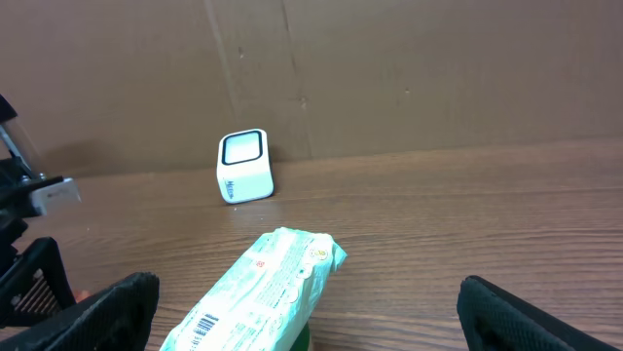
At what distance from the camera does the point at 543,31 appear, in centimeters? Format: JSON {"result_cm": 48.0}
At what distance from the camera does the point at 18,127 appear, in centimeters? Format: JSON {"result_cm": 81.1}
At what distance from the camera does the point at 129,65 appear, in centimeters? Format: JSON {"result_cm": 65.8}
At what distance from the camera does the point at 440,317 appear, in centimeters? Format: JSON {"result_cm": 28.3}
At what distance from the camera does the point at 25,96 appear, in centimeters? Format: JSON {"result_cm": 75.8}
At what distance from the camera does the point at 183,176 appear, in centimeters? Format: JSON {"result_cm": 70.2}
